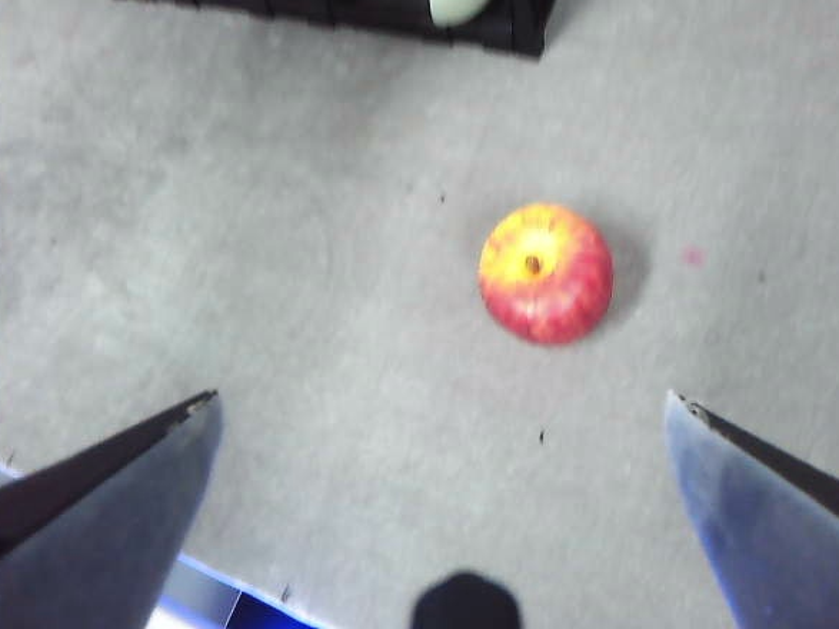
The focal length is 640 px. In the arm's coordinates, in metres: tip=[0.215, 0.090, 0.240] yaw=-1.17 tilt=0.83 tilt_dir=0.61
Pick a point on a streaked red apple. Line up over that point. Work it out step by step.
Streaked red apple: pixel (548, 273)
Where the gripper would land: (550, 518)
Offset right in the picture ≈ 0.009 m
Offset up in the picture ≈ 0.110 m
Picture right, in the arm's axes = (cos(yaw), sin(yaw)) = (cos(-1.17), sin(-1.17)) = (0.390, -0.921)
Picture up, in the arm's axes = (-sin(yaw), cos(yaw)) = (0.921, 0.390)
Move = offset right × picture right + offset up × picture up = 0.009 × (0.390, -0.921) + 0.110 × (0.921, 0.390) = (0.105, 0.035) m
Goal = tip + move = (0.215, 0.090) + (0.105, 0.035) = (0.320, 0.125) m
Length of the move = √(0.105² + 0.035²) = 0.111 m
Lined up already (within 0.02 m)? 0.111 ≥ 0.02, so no
